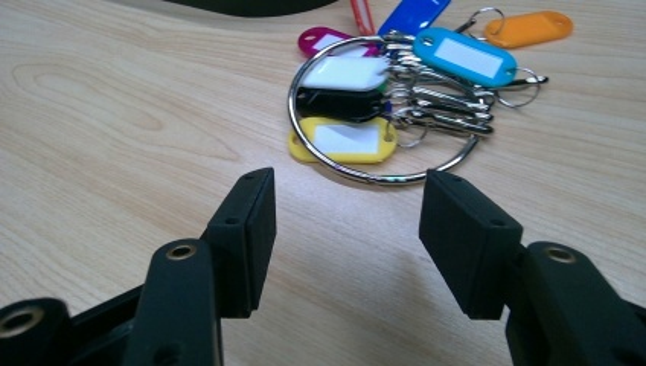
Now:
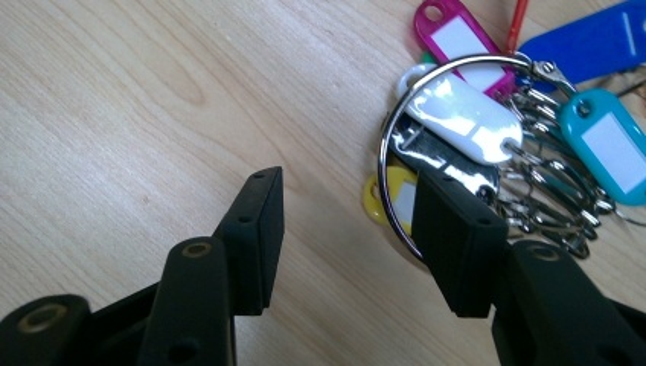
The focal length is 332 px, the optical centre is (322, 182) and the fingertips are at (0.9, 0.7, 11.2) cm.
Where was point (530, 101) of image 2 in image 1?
[391, 53]
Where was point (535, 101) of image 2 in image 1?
[394, 51]
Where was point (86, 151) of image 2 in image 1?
[73, 178]
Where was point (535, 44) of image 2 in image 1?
[383, 28]
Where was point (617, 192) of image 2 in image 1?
[486, 80]
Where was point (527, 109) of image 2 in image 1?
[391, 57]
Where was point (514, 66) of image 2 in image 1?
[372, 43]
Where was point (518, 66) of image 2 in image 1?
[374, 41]
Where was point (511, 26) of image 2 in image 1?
[359, 24]
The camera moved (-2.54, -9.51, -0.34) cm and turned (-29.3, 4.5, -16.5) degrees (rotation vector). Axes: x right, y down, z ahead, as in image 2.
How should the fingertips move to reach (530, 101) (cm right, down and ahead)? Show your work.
In image 1: (391, 53)
Lens distortion: small
Without the rotation = (391, 53) rotated by (29.3, -4.5, 16.5) degrees = (465, -172)
Disparity in y = -172 - 101 = -273 px
Pixels from centre = -172 - 182 = -354 px
Depth = (focal length · move down - pixels from centre · move ahead) / disparity = (332 · (-9.51) - (-354) · (-0.34)) / (-273) = (-3157.32 - 120.36) / (-273) = -3277.68 / (-273) = 12.0 cm
Right of the camera = (x - centre x) · depth / focal length = (530 - 322) · 12.0 / 332 = 7.5 cm
Down from the camera = (y - centre y) · depth / focal length = (101 - 182) · 12.0 / 332 = -2.9 cm
Offset = (right, down, depth) - fingertips = (7.5, -2.9, 12.0) - (0.9, 0.7, 11.2) = (6.6, -3.6, 0.8) cm
Between the fingers? no
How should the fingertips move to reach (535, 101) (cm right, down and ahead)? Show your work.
In image 1: (394, 51)
Lens distortion: small
Without the rotation = (394, 51) rotated by (29.3, -4.5, 16.5) degrees = (470, -174)
Disparity in y = -174 - 101 = -275 px
Pixels from centre = -174 - 182 = -356 px
Depth = (focal length · move down - pixels from centre · move ahead) / disparity = (332 · (-9.51) - (-356) · (-0.34)) / (-275) = (-3157.32 - 121.04) / (-275) = -3278.36 / (-275) = 11.9 cm
Right of the camera = (x - centre x) · depth / focal length = (535 - 322) · 11.9 / 332 = 7.6 cm
Down from the camera = (y - centre y) · depth / focal length = (101 - 182) · 11.9 / 332 = -2.9 cm
Offset = (right, down, depth) - fingertips = (7.6, -2.9, 11.9) - (0.9, 0.7, 11.2) = (6.7, -3.6, 0.7) cm
Between the fingers? no
